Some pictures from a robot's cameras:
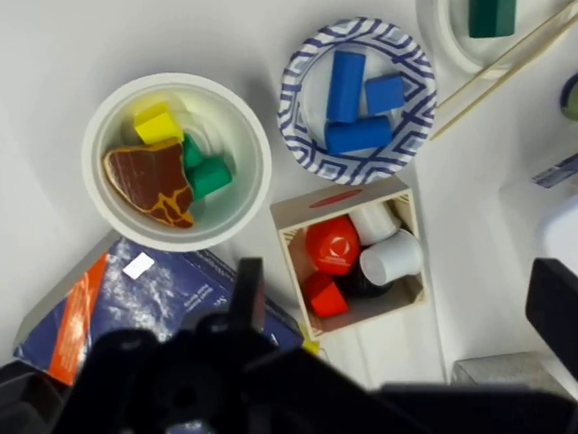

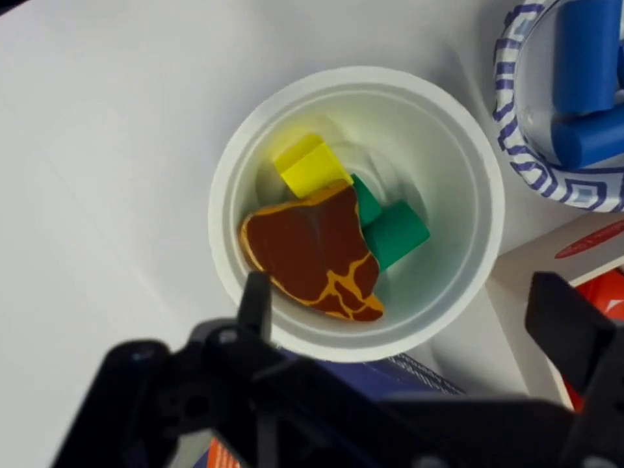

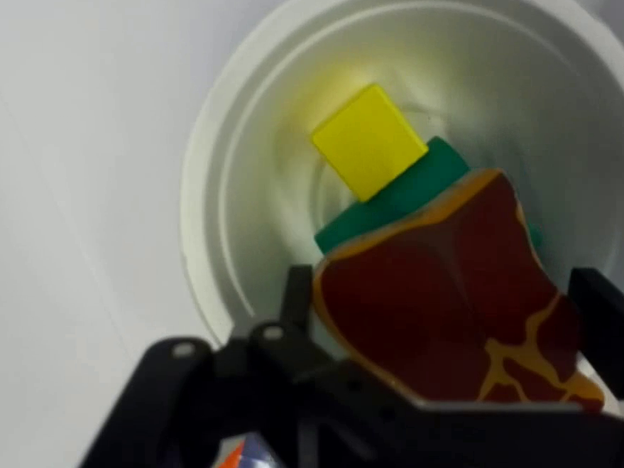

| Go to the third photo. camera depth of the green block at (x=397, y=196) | 192 millimeters |
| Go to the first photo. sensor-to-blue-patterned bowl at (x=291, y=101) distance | 442 millimeters |
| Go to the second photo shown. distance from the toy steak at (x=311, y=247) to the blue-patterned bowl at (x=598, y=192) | 177 millimeters |
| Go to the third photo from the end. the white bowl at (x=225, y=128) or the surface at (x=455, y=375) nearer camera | the white bowl at (x=225, y=128) |
